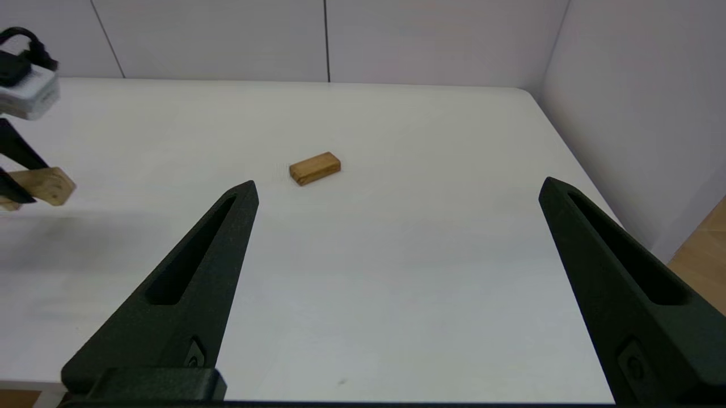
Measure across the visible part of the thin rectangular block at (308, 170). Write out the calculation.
Physical span ≈ 6.8 cm
Edges: (292, 177), (337, 159)
Span in the image = √((337 - 292)² + (177 - 159)²) = 48 px
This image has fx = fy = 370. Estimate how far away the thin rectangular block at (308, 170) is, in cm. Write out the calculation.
Depth = focal length · physical span / span in the image = 370 · 6.8 / 48 = 52.4 cm
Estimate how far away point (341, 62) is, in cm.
67.1
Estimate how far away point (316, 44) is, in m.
0.651
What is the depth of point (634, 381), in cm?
7.8
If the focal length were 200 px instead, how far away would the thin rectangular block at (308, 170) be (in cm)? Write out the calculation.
Depth = focal length · physical span / span in the image = 200 · 6.8 / 48 = 28.3 cm
